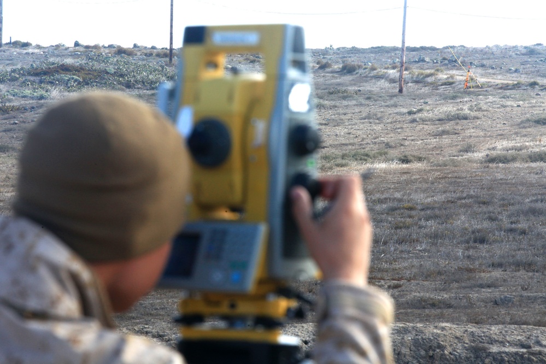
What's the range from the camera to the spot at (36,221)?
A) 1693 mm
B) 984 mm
B

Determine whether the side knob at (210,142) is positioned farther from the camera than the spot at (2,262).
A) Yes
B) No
A

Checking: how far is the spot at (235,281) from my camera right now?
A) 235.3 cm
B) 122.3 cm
B

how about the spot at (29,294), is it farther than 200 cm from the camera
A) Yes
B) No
B

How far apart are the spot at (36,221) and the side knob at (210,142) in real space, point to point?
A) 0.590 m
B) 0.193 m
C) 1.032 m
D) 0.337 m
D

